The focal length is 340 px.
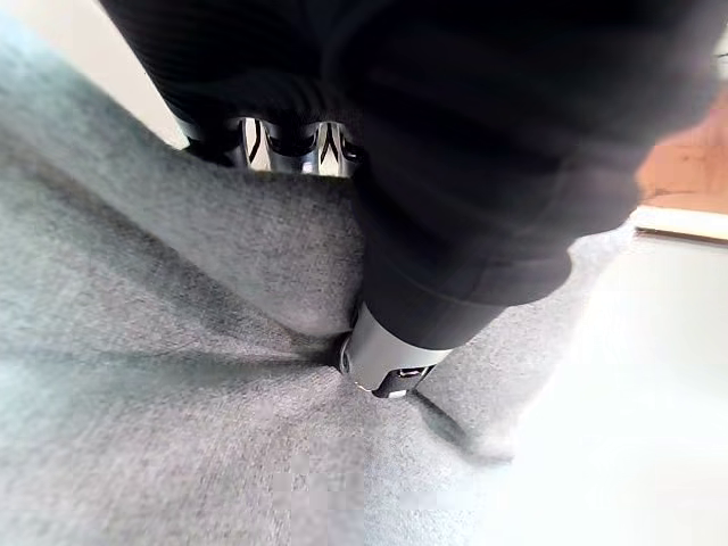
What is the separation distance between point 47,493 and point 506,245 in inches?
5.39

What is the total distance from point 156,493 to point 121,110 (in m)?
0.11

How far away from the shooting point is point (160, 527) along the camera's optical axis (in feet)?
0.34

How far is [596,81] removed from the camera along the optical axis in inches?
1.65

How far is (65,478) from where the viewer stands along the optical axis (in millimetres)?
98

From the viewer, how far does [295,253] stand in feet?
0.32

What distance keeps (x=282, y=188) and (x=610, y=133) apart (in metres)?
0.07

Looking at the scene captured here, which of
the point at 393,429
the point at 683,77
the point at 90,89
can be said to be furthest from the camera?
the point at 393,429

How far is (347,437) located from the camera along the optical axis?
113mm

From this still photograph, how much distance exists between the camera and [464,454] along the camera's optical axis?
123mm

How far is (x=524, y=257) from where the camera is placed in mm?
66

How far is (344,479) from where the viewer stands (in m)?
0.11

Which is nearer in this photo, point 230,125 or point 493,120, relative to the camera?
point 493,120

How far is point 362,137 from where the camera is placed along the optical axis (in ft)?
0.20

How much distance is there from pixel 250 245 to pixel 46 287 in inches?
2.31

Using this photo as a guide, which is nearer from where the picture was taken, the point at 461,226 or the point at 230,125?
the point at 461,226

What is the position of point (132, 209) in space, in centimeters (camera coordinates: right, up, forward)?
(-6.4, 2.0, 9.2)

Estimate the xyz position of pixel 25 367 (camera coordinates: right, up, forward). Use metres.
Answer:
(-0.105, -0.025, 0.103)

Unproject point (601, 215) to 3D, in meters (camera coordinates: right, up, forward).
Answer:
(0.039, 0.012, 0.059)

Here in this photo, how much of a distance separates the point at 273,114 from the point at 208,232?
1.41 inches

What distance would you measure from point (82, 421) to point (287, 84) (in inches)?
4.49

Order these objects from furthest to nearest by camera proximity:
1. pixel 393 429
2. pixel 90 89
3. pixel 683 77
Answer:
pixel 393 429
pixel 90 89
pixel 683 77
